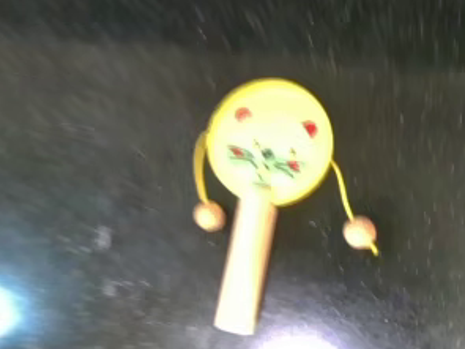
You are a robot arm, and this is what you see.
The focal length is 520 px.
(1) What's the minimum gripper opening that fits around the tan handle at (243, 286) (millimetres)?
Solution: Around 15 mm.
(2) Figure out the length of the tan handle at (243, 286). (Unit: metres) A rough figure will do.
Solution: Around 0.05 m.
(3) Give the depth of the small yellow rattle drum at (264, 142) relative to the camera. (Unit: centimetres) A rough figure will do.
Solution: Around 19 cm.
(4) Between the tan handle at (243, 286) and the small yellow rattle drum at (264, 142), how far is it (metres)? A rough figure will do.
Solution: Around 0.05 m.
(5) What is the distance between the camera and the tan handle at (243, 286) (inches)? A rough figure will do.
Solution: Around 8 in.
